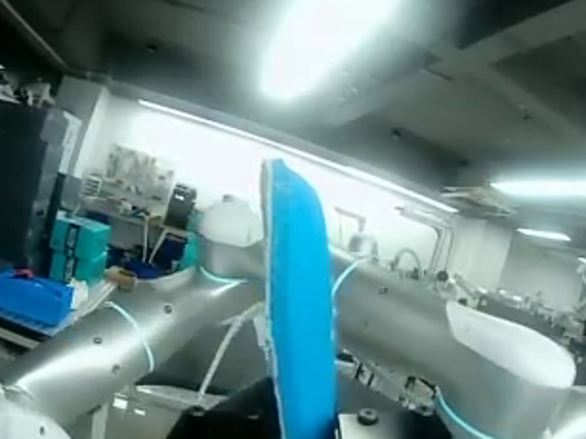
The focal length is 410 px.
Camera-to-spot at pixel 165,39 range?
3.20 m
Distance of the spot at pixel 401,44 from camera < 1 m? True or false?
false
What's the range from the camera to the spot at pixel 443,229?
4.30 m
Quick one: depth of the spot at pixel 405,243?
4.36 m
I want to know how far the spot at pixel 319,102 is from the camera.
3.56 m
